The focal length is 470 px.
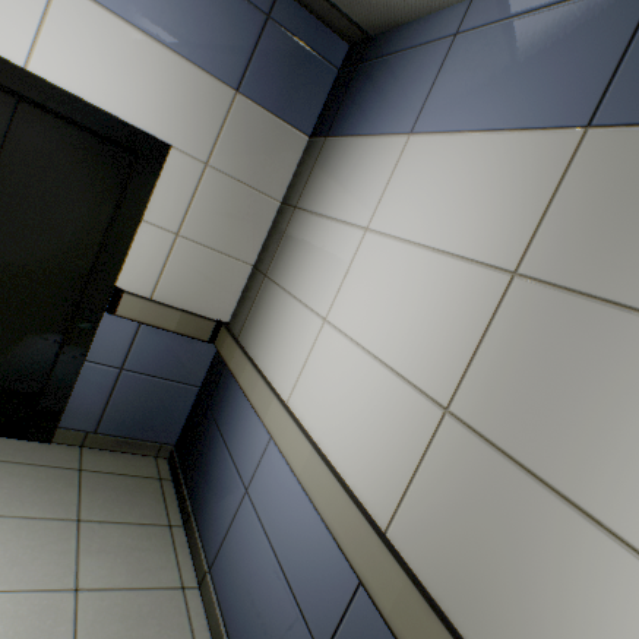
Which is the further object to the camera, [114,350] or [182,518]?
[114,350]

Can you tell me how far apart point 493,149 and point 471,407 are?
0.98 metres

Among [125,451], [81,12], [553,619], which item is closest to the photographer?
[553,619]

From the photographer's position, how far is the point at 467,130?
1.89 meters

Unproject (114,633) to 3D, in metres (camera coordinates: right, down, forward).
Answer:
(-0.89, 1.40, 2.16)

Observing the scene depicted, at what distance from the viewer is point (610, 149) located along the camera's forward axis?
1295mm

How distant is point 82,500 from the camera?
291cm

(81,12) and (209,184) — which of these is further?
(209,184)

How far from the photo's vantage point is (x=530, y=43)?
68.4 inches

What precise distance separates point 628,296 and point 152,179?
2.78 metres

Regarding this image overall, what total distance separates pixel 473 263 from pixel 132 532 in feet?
8.04

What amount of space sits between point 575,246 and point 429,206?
0.76 meters

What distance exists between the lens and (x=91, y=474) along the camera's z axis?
3175mm

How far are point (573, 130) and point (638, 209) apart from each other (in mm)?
409

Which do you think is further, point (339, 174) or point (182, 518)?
point (182, 518)

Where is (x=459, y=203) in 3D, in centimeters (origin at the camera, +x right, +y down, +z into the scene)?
(56, -45, 179)

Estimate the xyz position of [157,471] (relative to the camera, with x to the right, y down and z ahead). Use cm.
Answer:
(-114, 110, 349)

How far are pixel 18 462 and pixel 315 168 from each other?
2.56 m

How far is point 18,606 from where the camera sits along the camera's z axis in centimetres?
213

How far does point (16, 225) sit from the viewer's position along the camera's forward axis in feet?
9.90

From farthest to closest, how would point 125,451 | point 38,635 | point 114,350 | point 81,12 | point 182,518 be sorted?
point 125,451
point 114,350
point 182,518
point 81,12
point 38,635

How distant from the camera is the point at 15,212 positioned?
2996 mm

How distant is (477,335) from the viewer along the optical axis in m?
1.50
